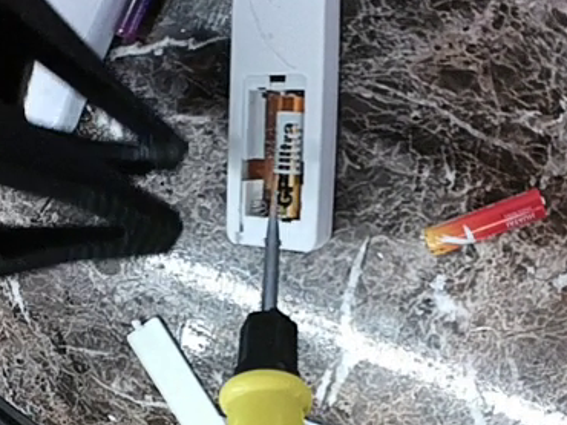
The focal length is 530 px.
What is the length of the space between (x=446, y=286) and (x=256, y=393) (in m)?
0.11

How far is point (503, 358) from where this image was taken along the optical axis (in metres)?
0.18

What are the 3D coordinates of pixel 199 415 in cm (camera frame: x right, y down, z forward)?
(-3.9, 9.4, 23.1)

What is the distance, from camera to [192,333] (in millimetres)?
229

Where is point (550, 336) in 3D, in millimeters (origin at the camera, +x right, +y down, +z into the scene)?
(98, 43, 171)

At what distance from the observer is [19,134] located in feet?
0.36

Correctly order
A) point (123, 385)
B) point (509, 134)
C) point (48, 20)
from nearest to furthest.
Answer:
1. point (48, 20)
2. point (509, 134)
3. point (123, 385)

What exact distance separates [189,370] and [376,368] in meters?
0.09

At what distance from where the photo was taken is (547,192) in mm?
167

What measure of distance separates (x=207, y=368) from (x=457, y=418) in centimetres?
11.1

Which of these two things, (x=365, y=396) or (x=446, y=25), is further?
(x=365, y=396)

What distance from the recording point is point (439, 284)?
18.5cm

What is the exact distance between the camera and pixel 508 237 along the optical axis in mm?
174

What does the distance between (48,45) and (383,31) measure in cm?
11.5

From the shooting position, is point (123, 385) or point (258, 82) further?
point (123, 385)

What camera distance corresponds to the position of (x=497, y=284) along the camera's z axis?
0.18 metres

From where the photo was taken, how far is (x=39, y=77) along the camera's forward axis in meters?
0.22

